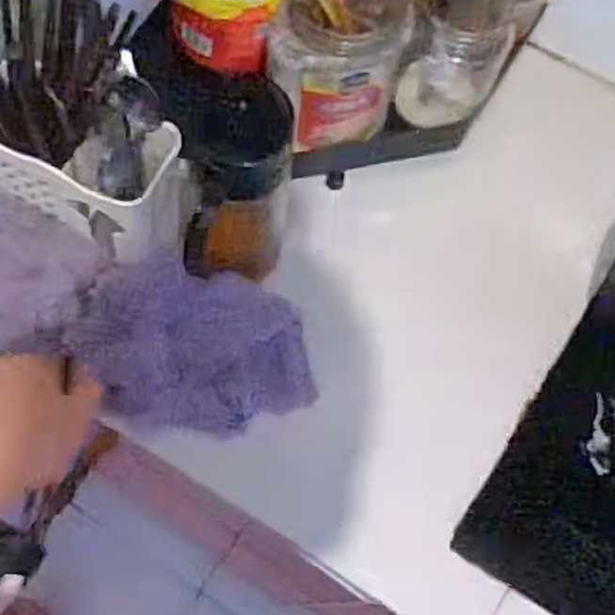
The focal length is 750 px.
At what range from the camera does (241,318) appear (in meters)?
0.621

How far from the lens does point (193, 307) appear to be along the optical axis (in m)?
0.609

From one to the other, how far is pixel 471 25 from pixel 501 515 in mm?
411

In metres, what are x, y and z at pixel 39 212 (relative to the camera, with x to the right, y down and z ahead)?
(-0.209, -0.072, 0.576)

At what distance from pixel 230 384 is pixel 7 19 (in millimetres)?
311

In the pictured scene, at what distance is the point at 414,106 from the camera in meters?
0.736

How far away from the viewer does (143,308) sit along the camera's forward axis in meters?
0.603

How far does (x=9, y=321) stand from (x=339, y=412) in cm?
28.9

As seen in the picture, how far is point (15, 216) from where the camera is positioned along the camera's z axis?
1.879 ft

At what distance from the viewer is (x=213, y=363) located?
62.1cm

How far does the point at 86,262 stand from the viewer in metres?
0.591

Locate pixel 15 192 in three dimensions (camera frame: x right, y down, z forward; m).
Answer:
(-0.224, -0.087, 0.567)

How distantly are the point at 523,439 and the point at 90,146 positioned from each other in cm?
42.7

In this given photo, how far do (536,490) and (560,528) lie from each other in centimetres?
3.8

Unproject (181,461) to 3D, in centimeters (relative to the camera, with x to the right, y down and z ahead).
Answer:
(-11.0, 13.3, 62.8)

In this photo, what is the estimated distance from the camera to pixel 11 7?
1.696 ft

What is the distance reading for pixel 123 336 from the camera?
23.96 inches

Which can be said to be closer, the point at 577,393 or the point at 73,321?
the point at 73,321
